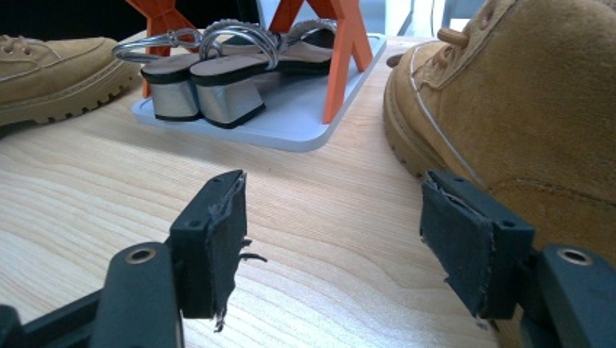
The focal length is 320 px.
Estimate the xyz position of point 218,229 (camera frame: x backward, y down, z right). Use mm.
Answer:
(-74, 13, -21)

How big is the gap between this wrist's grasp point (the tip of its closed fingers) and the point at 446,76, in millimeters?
94

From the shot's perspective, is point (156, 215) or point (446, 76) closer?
point (446, 76)

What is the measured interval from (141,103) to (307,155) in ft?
0.739

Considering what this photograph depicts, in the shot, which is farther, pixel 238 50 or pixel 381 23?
pixel 381 23

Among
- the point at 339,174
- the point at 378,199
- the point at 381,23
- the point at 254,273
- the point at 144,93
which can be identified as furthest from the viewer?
the point at 381,23

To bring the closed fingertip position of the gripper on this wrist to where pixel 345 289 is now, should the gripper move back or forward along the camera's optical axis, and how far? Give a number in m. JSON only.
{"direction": "forward", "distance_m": 0.070}

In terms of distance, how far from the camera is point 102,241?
0.762 ft

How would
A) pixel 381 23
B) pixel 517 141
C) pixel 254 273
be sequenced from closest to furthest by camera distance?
pixel 517 141, pixel 254 273, pixel 381 23

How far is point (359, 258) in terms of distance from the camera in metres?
0.195

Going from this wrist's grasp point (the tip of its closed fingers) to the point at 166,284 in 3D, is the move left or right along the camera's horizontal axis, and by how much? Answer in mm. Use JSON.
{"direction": "left", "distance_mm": 34}

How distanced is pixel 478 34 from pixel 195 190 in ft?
0.728

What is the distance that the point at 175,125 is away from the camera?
0.333m

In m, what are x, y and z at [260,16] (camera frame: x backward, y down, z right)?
(-1.793, -0.896, -0.264)

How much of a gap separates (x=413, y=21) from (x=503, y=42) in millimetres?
2333

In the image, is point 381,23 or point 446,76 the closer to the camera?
point 446,76

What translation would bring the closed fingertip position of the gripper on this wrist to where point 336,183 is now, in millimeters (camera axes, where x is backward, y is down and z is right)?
(-133, 1, 14)

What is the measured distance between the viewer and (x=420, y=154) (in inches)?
8.63

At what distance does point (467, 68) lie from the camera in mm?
134

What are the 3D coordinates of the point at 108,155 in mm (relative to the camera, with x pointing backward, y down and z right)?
(-317, -18, -201)

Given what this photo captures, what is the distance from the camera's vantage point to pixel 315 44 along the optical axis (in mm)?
418

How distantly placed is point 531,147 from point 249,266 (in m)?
0.163

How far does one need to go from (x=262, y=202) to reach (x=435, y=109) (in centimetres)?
13.7

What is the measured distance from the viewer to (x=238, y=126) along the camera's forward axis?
11.93 inches

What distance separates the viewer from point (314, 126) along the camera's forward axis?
0.292 m

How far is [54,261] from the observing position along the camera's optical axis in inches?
8.83

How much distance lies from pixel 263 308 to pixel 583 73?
17.2 cm
